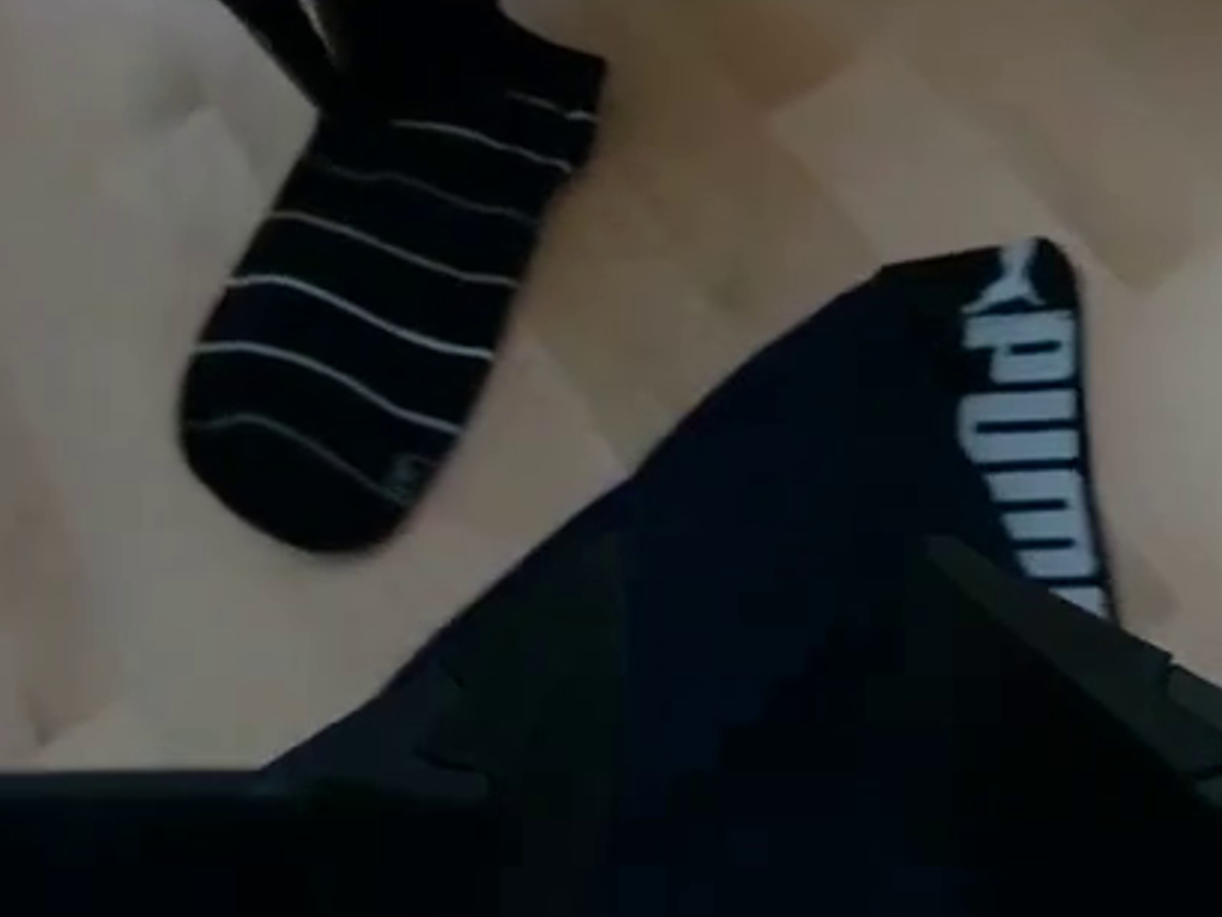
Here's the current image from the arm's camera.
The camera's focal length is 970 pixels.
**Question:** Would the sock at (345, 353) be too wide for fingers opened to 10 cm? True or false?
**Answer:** false

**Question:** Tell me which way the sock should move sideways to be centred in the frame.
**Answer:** right

